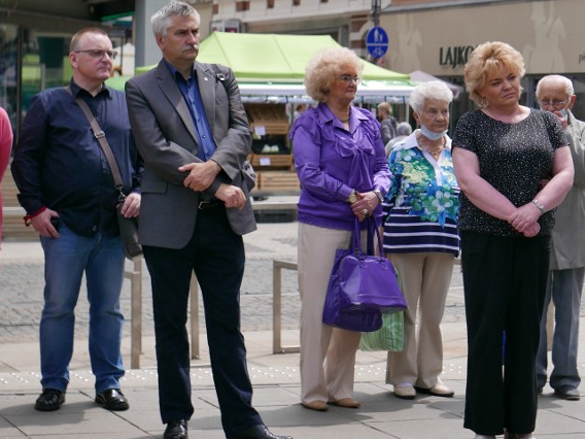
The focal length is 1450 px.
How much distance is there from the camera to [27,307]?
12.1 metres

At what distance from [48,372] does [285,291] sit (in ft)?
20.4

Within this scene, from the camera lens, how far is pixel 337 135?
7.80 metres

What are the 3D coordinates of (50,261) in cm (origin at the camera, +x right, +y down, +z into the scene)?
(-124, 21, 755)

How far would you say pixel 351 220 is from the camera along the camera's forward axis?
7.78m

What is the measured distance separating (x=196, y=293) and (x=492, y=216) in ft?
10.5

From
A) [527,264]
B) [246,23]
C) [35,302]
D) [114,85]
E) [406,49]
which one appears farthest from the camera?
[246,23]

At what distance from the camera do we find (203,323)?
37.7 feet

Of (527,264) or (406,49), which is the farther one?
(406,49)

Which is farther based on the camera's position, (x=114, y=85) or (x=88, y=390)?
(x=114, y=85)

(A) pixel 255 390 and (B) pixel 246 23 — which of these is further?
(B) pixel 246 23

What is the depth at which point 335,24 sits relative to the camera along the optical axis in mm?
49463

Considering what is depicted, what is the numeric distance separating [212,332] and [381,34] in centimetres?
2930

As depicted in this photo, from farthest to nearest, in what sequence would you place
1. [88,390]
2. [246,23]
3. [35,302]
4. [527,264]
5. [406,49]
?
[246,23] → [406,49] → [35,302] → [88,390] → [527,264]

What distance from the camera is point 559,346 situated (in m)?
8.17

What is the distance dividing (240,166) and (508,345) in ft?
4.98

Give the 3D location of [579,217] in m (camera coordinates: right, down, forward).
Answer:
(1.66, -0.01, 8.36)

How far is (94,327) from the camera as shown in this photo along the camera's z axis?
773cm

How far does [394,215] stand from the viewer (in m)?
8.24

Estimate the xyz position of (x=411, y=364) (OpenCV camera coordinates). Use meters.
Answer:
(0.67, 0.81, 8.15)

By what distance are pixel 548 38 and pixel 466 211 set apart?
1300 inches

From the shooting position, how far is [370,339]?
8.07 metres

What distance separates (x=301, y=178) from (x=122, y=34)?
77.0 ft
